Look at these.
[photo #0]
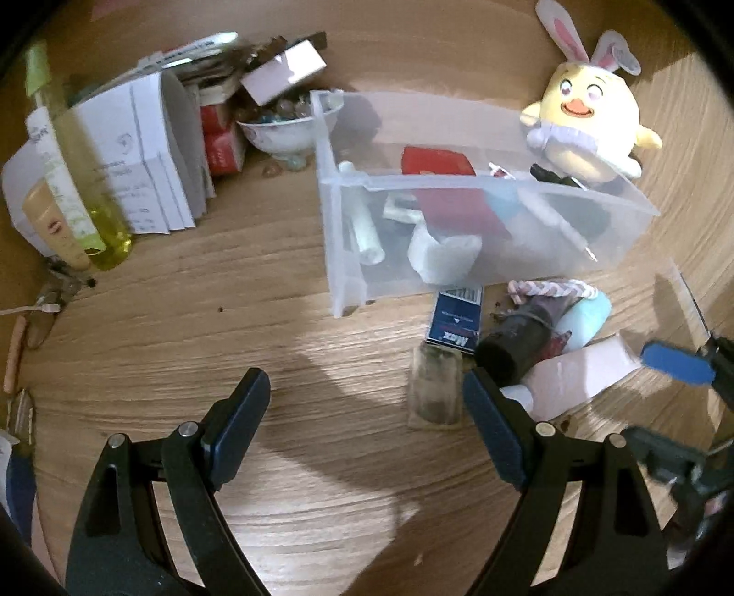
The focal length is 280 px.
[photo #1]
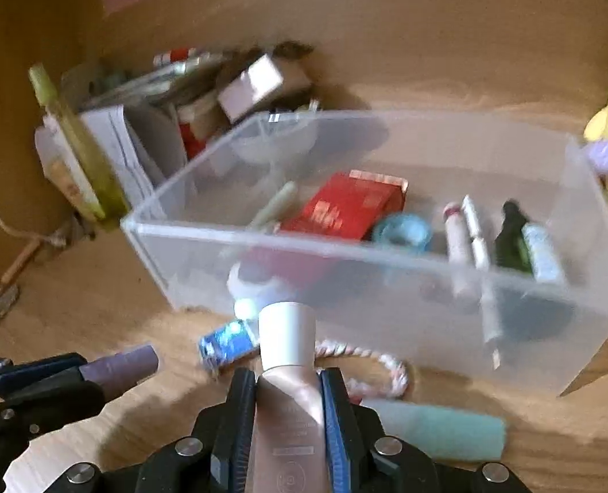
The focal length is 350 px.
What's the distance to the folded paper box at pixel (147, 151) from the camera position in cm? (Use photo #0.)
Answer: About 13 centimetres.
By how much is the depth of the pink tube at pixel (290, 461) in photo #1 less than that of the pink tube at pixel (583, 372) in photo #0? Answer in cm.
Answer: 3 centimetres.
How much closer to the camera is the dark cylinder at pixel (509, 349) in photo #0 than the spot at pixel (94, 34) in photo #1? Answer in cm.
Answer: 28 centimetres.
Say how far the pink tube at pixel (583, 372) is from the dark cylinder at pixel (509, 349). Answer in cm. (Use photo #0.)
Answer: About 6 centimetres.
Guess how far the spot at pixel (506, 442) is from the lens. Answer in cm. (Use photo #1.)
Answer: About 13 centimetres.
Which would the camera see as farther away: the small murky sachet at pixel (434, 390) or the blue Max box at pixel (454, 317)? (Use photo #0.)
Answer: The blue Max box.
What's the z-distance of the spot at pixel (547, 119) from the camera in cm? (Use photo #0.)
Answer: About 27 centimetres.
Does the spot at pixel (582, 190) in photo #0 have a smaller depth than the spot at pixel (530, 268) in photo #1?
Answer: Yes.
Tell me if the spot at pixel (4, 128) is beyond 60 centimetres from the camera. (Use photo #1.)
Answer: No.
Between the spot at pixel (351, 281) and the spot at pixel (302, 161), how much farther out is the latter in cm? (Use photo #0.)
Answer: About 11 centimetres.
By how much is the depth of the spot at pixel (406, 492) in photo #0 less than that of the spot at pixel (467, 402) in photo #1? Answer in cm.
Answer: 5 centimetres.
